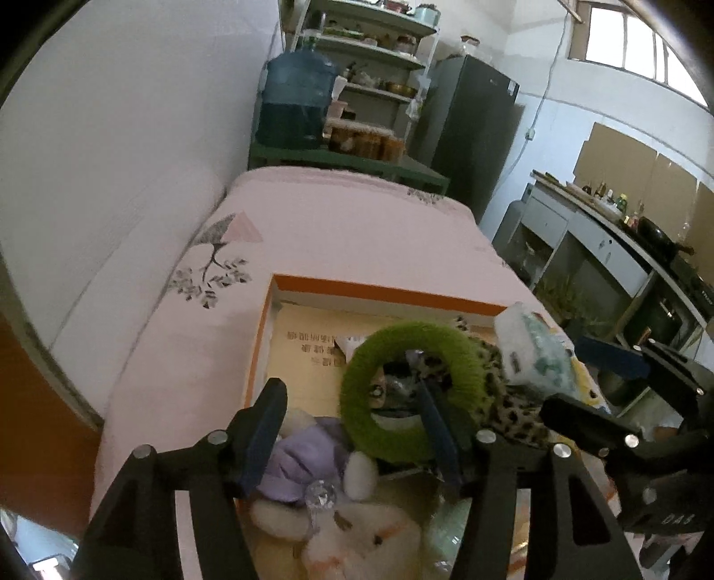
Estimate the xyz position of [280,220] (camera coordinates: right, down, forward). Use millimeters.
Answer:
(-103, -129, 359)

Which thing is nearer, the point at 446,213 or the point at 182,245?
the point at 182,245

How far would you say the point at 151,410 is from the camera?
0.133m

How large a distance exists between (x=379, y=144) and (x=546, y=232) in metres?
0.962

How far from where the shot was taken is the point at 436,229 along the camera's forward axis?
0.467m

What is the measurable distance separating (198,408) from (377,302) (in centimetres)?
16.3

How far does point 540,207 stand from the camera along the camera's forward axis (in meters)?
1.142

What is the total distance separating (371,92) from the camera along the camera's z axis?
1541 mm

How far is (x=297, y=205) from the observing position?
412 mm

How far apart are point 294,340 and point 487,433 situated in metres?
0.159

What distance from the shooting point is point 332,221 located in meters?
0.388

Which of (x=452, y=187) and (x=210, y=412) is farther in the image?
(x=452, y=187)

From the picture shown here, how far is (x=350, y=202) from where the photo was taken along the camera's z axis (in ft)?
1.493

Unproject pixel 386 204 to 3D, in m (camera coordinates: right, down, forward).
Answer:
(0.062, -0.205, 0.491)

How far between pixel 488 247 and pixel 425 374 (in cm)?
44.8

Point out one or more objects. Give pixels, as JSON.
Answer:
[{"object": "green ring", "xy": [404, 393]}]

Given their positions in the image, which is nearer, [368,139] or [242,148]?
[242,148]

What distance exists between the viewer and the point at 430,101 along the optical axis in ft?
5.439
